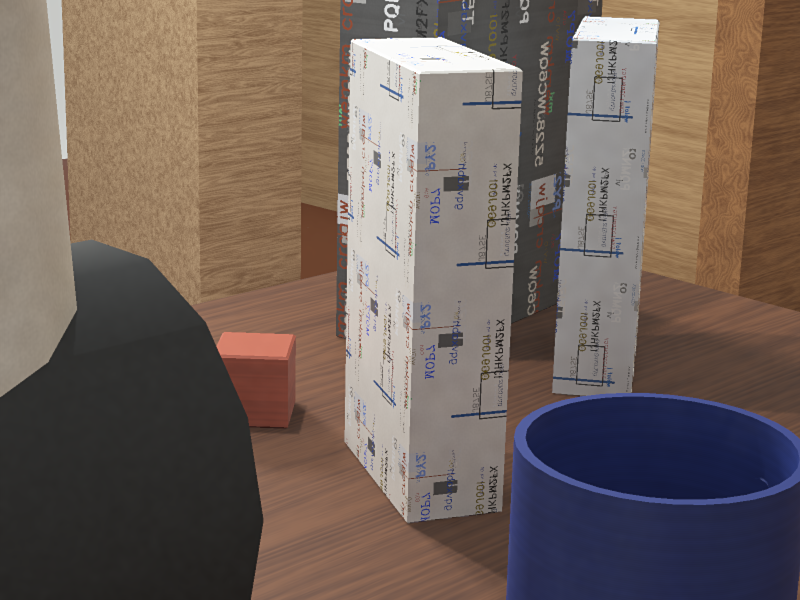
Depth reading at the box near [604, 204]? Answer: Around 0.72m.
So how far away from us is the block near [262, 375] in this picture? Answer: Approximately 0.69m.
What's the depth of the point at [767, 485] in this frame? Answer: Close to 0.43m.
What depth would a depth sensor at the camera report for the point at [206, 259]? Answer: About 3.30m.
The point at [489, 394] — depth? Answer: It's 0.60m away.
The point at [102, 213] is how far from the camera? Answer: I'd say 3.52m.
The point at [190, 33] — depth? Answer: Looks like 3.17m.
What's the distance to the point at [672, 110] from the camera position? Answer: It's roughly 4.10m from the lens.
